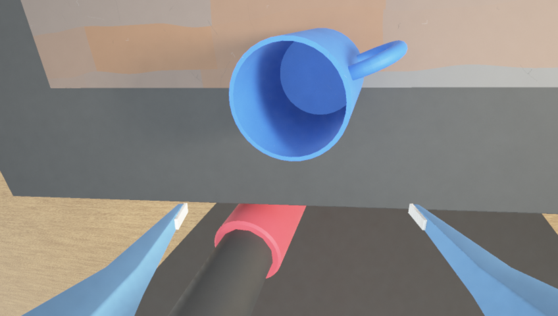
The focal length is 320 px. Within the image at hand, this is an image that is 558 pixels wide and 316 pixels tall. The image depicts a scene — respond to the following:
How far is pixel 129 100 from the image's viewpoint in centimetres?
38.6

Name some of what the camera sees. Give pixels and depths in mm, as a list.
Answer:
- mug (302, 90): 312 mm

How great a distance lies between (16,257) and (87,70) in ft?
8.238

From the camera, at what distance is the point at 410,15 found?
0.264m

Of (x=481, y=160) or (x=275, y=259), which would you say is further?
(x=275, y=259)

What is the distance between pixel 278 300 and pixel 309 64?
0.575m

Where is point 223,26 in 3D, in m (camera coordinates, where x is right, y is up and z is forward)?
(-0.055, 0.129, 0.315)

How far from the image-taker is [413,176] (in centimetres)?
31.7

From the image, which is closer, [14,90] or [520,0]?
[520,0]

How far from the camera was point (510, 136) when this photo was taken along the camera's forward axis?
10.91 inches

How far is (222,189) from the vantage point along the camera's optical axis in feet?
1.300

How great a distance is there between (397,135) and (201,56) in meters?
0.213

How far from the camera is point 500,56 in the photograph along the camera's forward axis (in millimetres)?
256

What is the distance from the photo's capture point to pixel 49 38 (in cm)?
38.4

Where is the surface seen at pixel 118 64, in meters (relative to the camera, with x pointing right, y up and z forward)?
(-0.185, 0.107, 0.369)

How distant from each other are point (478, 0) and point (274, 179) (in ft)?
0.813

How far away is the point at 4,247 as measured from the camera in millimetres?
2192

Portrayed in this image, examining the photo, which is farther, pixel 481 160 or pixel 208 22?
pixel 208 22
